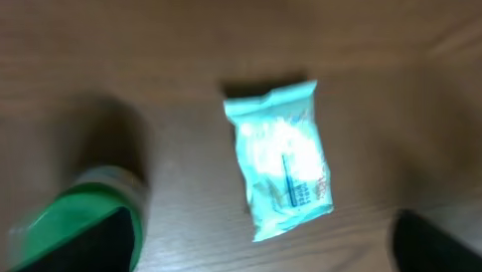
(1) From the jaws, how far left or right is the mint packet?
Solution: 14 mm right
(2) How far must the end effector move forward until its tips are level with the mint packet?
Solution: Around 169 mm
